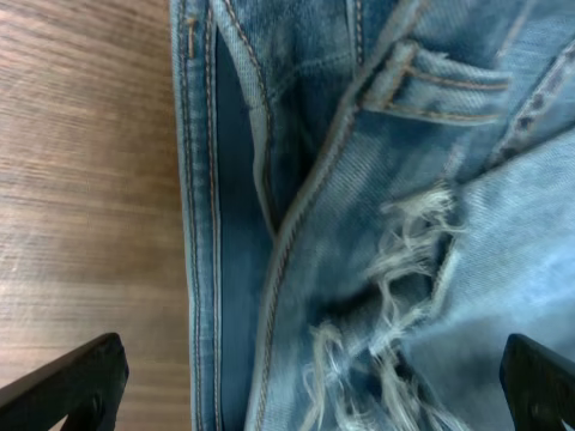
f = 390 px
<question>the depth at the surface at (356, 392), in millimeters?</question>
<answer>137 mm</answer>
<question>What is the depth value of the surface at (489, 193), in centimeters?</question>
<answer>13.2 cm</answer>
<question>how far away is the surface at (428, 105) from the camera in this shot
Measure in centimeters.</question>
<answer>11.5 cm</answer>
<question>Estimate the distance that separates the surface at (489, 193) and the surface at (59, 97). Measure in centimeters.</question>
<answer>13.2 cm</answer>
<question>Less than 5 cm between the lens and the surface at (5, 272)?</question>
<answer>no</answer>
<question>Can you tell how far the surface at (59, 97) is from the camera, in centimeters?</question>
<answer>9.8 cm</answer>
